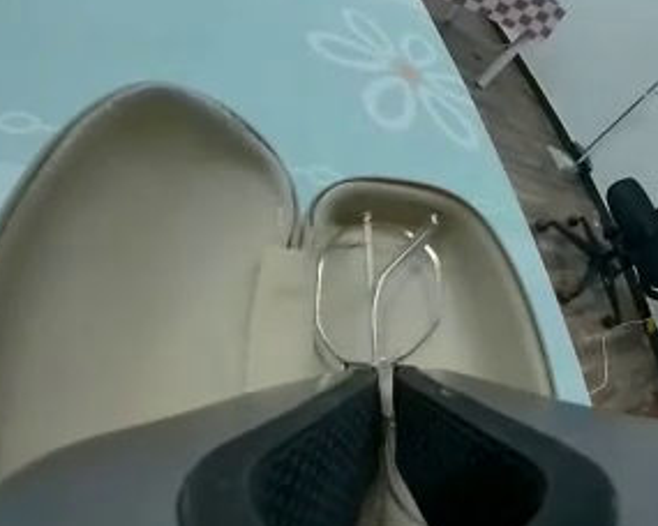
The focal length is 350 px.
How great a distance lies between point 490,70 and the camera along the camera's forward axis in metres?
1.803

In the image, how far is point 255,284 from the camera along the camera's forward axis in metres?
0.138

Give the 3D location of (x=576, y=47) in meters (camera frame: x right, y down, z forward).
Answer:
(1.890, -1.628, 1.944)

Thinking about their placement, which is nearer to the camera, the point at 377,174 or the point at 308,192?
the point at 308,192

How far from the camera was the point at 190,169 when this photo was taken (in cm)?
12.9

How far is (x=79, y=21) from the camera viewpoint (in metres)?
0.141

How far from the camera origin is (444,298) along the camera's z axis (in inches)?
5.60

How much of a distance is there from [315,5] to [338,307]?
237mm

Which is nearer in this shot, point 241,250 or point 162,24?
point 241,250

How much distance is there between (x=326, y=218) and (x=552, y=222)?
1720 mm

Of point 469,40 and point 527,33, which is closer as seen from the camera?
point 527,33

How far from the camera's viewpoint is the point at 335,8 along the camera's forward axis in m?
0.238

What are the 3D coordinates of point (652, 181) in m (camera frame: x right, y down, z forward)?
(1.990, -0.439, 1.574)

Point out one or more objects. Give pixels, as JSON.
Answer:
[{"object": "glasses case", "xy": [121, 289]}]

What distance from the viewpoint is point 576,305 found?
56.84 inches

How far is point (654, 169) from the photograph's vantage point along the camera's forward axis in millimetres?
1551

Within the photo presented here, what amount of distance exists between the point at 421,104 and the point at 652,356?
2414 mm

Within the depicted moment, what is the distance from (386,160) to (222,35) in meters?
0.123
